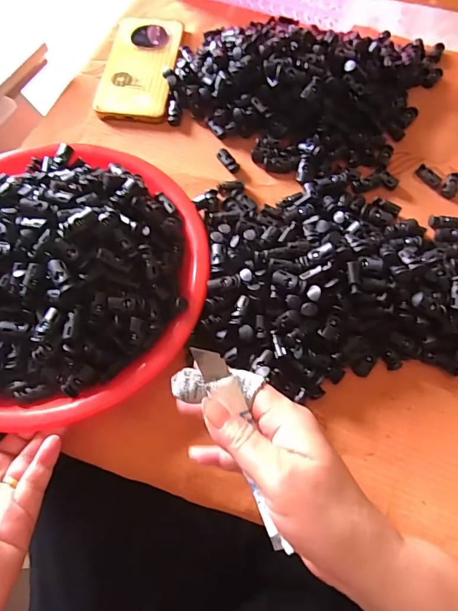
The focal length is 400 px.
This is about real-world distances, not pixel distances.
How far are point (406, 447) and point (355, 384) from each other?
0.059 m

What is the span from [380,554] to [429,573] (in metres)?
0.026

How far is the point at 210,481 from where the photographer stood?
293 mm

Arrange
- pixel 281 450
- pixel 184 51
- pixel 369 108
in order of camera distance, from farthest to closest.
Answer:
pixel 184 51 → pixel 369 108 → pixel 281 450

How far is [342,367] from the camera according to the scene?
32.1 centimetres

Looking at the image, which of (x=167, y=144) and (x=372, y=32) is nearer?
(x=167, y=144)

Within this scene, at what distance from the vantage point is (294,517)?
194 mm

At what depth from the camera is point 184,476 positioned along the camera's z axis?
29.4 centimetres

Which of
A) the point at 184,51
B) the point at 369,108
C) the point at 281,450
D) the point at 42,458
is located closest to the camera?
the point at 281,450

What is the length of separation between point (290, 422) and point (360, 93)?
0.343 m

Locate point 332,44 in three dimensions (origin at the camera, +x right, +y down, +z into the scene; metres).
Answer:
(0.105, -0.265, 0.407)

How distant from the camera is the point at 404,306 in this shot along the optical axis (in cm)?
31.7

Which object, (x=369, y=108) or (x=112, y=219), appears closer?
(x=112, y=219)

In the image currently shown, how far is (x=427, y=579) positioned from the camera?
19.1 cm

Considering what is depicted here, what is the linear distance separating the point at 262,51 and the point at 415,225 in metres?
0.230

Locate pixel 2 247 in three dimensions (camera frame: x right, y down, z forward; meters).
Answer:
(-0.179, -0.046, 0.317)

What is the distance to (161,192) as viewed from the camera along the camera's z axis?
367mm

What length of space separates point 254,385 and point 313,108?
0.292 metres

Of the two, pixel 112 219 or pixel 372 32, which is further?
pixel 372 32

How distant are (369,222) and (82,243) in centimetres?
25.2

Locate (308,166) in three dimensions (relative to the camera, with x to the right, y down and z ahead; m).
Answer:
(0.079, -0.138, 0.396)

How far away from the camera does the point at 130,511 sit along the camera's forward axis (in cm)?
34.0

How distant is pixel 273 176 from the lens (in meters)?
0.405
